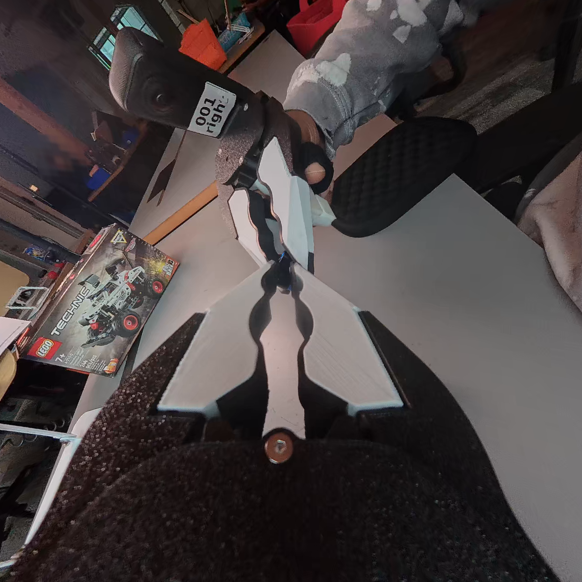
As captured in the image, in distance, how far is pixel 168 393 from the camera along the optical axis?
66 mm

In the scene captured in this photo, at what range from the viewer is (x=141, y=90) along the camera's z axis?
0.156 meters

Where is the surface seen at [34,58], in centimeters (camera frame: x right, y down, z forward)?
(-309.2, -279.6, 294.2)

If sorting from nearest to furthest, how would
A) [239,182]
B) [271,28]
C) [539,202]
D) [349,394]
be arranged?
[349,394] → [239,182] → [539,202] → [271,28]

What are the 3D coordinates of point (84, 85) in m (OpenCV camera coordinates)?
(-2.830, -2.818, 3.350)

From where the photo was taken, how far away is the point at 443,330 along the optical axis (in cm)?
20.5

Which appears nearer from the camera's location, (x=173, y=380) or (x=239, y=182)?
(x=173, y=380)

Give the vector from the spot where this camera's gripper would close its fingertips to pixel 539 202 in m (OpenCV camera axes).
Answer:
(0.233, -0.069, 0.076)

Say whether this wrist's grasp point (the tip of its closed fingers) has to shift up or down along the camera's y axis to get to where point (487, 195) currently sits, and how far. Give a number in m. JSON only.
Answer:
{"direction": "up", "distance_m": 0.108}

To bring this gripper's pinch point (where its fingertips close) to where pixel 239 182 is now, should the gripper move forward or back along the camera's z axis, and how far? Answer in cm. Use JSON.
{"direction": "forward", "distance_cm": 5.2}

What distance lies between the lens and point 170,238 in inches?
26.57

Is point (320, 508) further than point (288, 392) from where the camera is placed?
No

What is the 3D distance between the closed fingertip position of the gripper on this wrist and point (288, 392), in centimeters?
15.9

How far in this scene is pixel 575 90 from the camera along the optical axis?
314 mm

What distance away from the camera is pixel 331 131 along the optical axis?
0.225m

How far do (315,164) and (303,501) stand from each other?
0.181m

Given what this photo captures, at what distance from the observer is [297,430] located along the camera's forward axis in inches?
9.13

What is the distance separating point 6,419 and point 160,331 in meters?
1.808

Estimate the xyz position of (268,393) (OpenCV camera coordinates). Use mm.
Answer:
(-25, 113, 268)

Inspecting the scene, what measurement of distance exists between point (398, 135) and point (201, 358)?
380 millimetres

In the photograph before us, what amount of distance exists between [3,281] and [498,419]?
7.437 feet

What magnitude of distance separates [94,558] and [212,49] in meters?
2.913

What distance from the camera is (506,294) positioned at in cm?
19.3

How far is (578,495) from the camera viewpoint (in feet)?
0.431

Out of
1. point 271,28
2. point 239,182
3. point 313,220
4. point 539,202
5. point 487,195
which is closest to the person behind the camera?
point 313,220

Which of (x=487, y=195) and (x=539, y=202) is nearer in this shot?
(x=539, y=202)

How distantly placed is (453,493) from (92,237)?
147.89 inches
